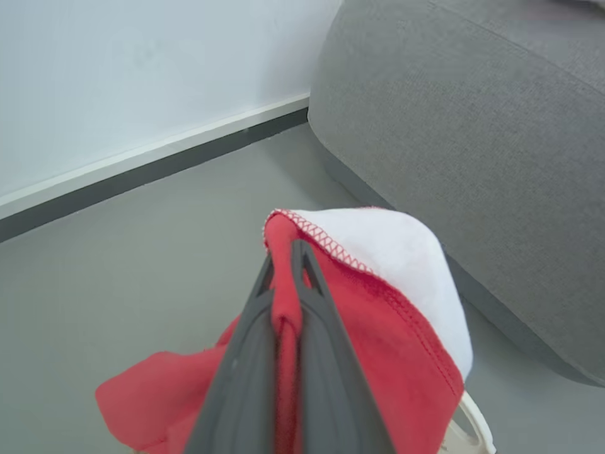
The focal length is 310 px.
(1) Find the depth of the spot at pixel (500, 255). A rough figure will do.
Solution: 335 mm
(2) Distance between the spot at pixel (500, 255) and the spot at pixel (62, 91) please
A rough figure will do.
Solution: 537 mm
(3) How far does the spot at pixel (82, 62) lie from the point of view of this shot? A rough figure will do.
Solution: 341 mm
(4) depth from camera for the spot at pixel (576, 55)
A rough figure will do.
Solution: 262 mm
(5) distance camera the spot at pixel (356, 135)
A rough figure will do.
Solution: 416 mm
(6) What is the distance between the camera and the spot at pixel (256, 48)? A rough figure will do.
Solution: 481 mm
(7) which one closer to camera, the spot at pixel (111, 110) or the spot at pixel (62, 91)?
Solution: the spot at pixel (62, 91)
